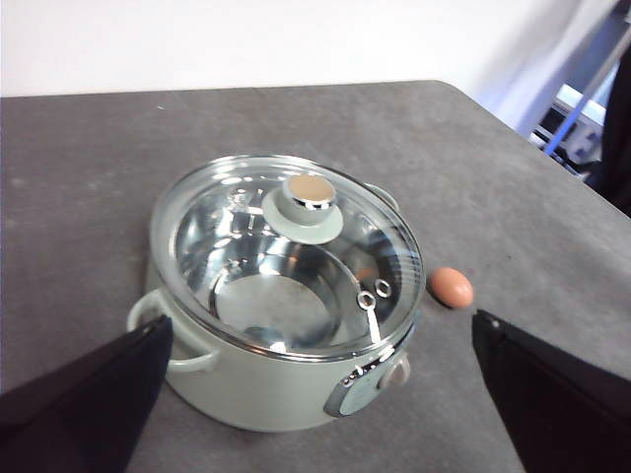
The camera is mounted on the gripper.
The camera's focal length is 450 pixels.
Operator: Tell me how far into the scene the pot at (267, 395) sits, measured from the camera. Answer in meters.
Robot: 0.338 meters
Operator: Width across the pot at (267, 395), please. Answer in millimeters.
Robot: 215 millimeters
